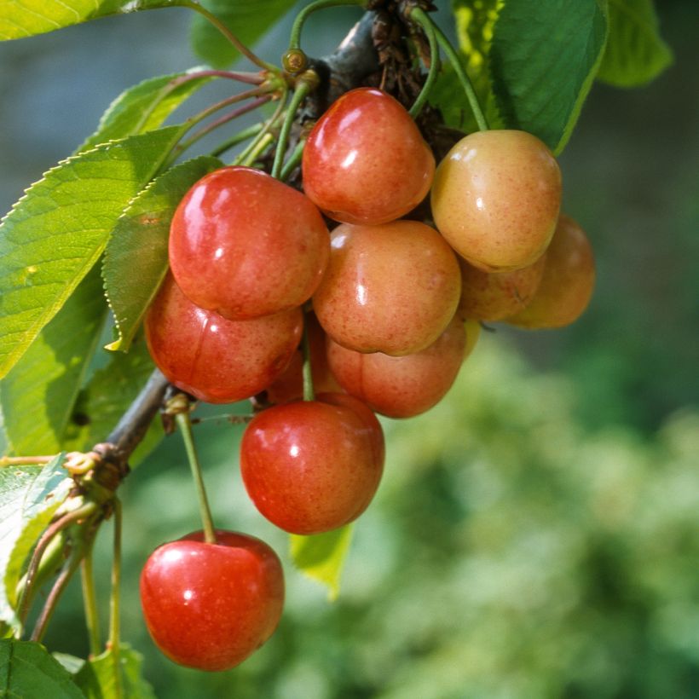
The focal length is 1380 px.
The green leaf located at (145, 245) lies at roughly 200 mm from the camera.
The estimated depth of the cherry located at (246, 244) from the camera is 189 mm.
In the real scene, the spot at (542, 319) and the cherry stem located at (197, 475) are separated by 64 mm, point to point.
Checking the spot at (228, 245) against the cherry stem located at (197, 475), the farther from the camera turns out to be the cherry stem located at (197, 475).
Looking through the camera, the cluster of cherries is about 198 mm away.
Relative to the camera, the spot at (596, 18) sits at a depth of 203 mm.
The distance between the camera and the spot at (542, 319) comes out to 234 mm.
